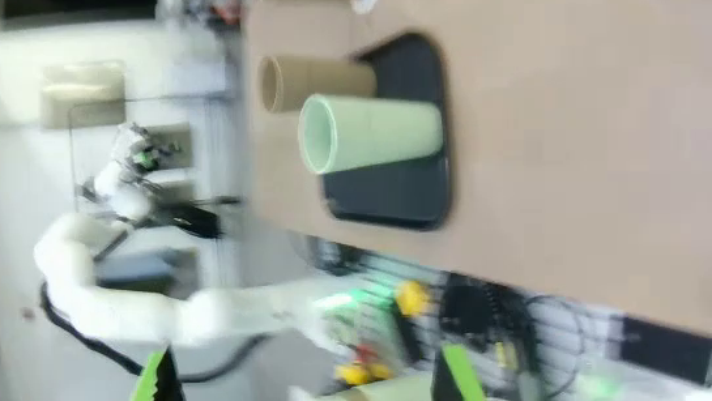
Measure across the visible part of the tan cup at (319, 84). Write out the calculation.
Real size: about 16.8 cm
Endpoints: (260, 84), (375, 84)
Apparent size = 375 - 260 = 115 px
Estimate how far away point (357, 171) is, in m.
0.76
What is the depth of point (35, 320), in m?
3.66
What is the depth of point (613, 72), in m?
0.34
